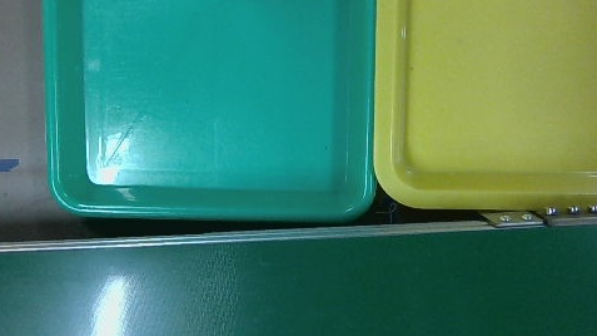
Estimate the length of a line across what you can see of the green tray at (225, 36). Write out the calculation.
Actual size ≈ 24.9 cm
Edge pixels: (45, 36), (373, 36)
Apparent size = 373 - 45 = 328 px
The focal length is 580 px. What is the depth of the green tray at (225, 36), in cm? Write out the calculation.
Distance from the camera = focal length × actual size / apparent size = 580 × 24.9 / 328 = 44.0 cm
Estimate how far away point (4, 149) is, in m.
0.48
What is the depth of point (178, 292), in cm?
40.8
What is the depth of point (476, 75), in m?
0.45
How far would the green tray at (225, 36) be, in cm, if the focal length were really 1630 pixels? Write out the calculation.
Distance from the camera = focal length × actual size / apparent size = 1630 × 24.9 / 328 = 123.7 cm
